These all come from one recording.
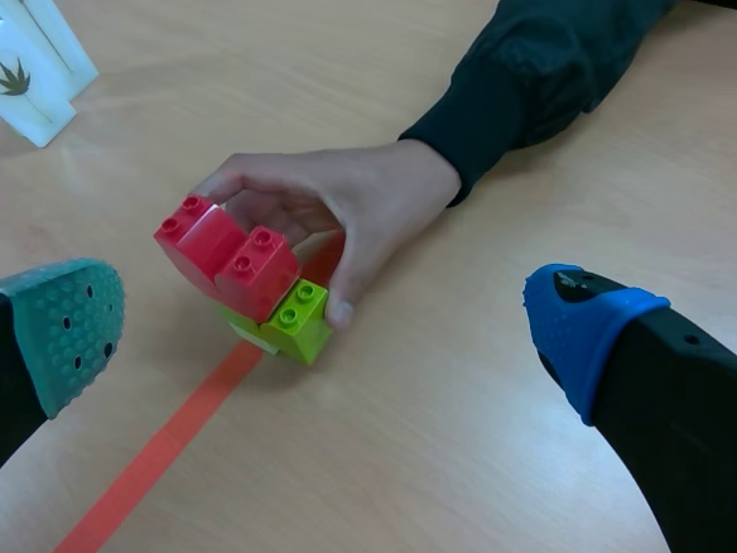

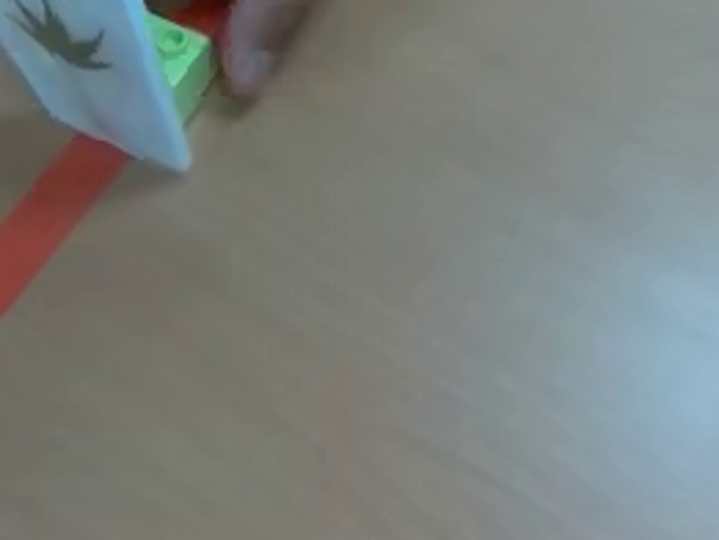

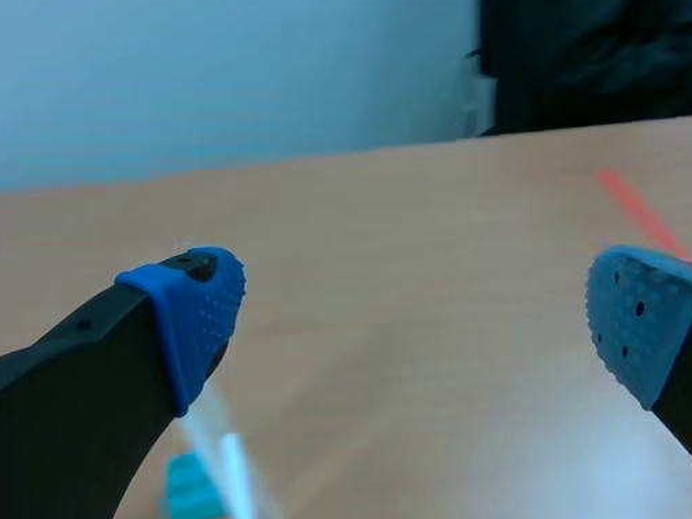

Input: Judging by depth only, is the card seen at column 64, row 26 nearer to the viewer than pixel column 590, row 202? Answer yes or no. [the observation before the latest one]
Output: yes
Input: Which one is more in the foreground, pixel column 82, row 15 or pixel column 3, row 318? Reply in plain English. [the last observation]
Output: Pixel column 3, row 318, I think.
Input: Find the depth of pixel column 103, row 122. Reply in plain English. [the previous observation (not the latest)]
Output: Looks like 34 cm.
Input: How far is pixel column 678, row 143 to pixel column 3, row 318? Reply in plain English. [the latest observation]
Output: It comes to 64 cm.
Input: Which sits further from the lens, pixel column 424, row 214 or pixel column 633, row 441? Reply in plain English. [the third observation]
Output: Pixel column 424, row 214, it's more distant.
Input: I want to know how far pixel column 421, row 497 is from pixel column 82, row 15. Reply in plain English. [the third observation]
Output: Straight line: 71 cm.
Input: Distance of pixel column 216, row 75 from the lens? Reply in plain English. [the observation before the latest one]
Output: 35 cm or so.
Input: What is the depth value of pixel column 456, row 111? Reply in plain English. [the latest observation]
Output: About 110 cm from the camera.
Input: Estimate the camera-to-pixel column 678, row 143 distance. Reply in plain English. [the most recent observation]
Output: 52 cm or so.
